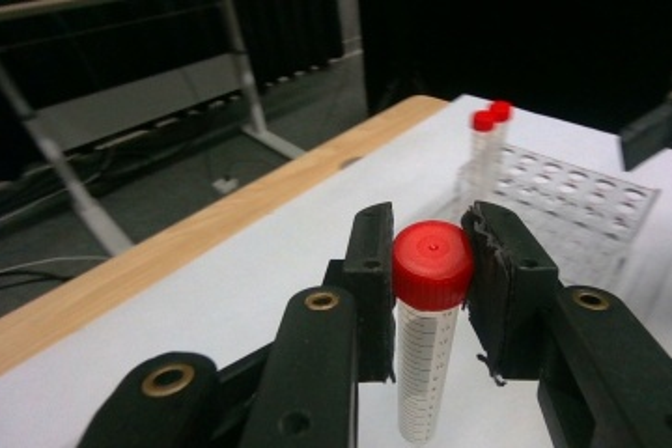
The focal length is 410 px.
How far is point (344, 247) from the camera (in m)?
0.405
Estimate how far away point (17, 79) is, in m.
1.417
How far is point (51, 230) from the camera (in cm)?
142.7
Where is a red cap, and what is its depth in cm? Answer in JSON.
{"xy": [434, 256], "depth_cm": 9.2}
